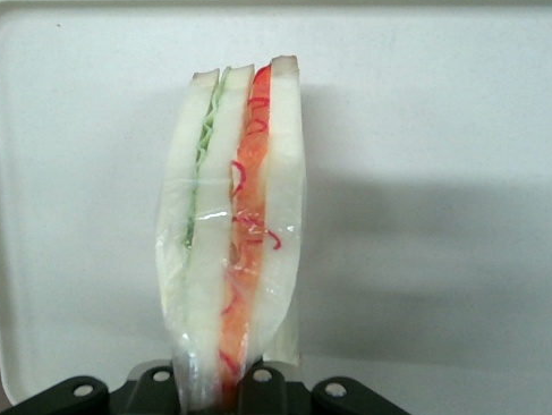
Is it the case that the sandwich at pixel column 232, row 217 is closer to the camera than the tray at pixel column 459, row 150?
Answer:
yes
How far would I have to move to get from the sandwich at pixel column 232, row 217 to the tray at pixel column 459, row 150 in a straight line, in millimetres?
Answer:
About 146 millimetres.
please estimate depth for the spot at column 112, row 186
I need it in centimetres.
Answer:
It's 25.4 centimetres away.
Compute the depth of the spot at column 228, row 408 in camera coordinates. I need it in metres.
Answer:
0.123 metres from the camera.
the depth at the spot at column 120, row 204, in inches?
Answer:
Approximately 10.1 inches.
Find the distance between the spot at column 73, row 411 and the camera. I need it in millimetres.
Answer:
Its depth is about 101 millimetres.
